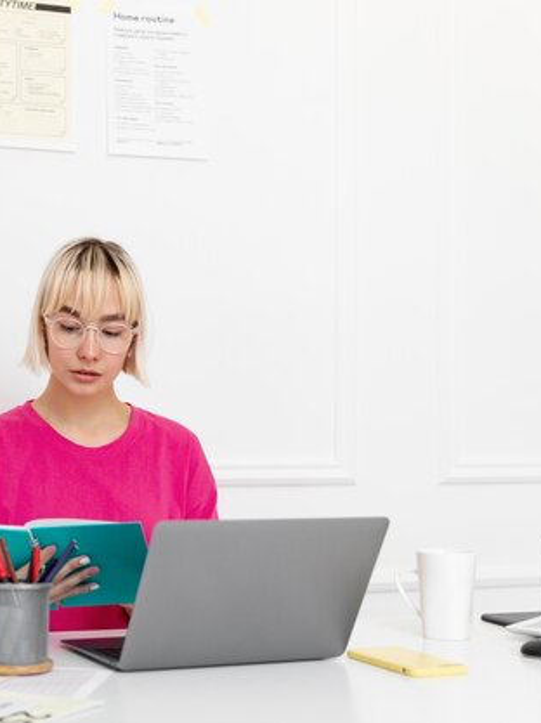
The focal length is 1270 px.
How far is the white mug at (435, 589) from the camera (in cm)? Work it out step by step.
Opposite edges: (434, 548), (434, 640)
True size across the view ~ 13.6 cm
Apparent size = 640 - 548 = 92 px
Distance from the camera = focal length * true size / apparent size = 1270 * 13.6 / 92 = 187.7 cm
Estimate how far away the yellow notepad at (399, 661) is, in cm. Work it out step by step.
Opposite edges: (349, 649), (465, 673)
True size across the view ~ 15.1 cm
Apparent size = sqrt((465 - 349)**2 + (673 - 649)**2) = 118 px
Distance from the camera = focal length * true size / apparent size = 1270 * 15.1 / 118 = 162.5 cm
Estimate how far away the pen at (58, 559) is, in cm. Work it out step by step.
Opposite edges: (75, 541), (42, 582)
True size across the view ~ 6.8 cm
Apparent size = sqrt((75 - 42)**2 + (582 - 541)**2) = 53 px
Distance from the camera = focal length * true size / apparent size = 1270 * 6.8 / 53 = 162.9 cm
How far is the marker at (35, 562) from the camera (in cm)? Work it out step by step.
Opposite edges: (37, 540), (33, 583)
True size across the view ~ 5.3 cm
Apparent size = sqrt((37 - 33)**2 + (583 - 540)**2) = 43 px
Distance from the camera = focal length * true size / apparent size = 1270 * 5.3 / 43 = 156.5 cm
